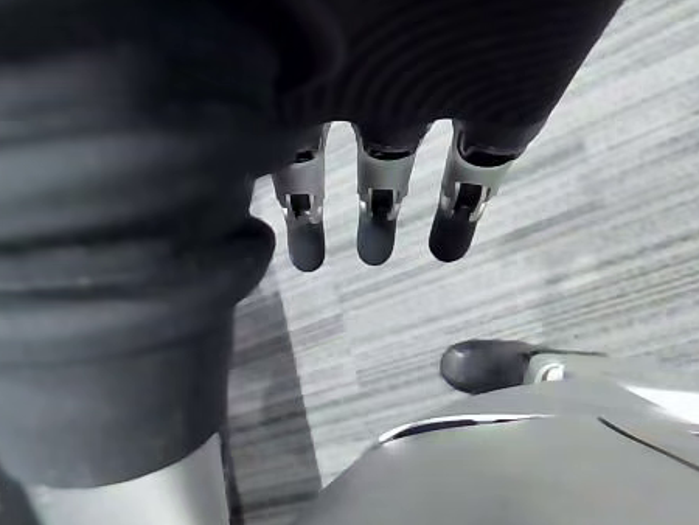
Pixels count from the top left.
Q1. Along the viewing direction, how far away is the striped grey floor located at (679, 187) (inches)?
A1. 18.7

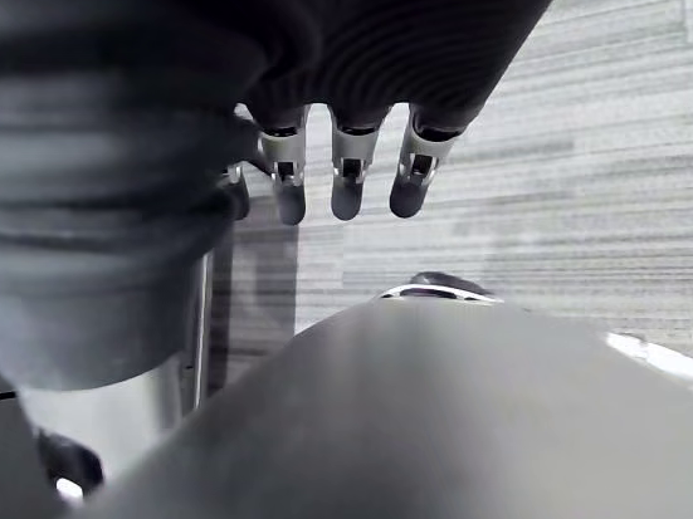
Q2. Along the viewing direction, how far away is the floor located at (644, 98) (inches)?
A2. 19.6

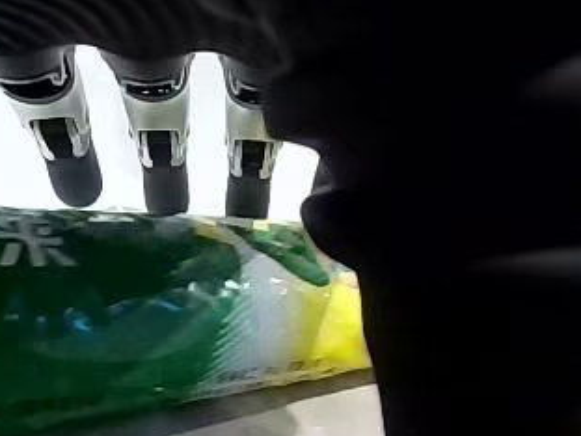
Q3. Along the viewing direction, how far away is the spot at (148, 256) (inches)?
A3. 4.0

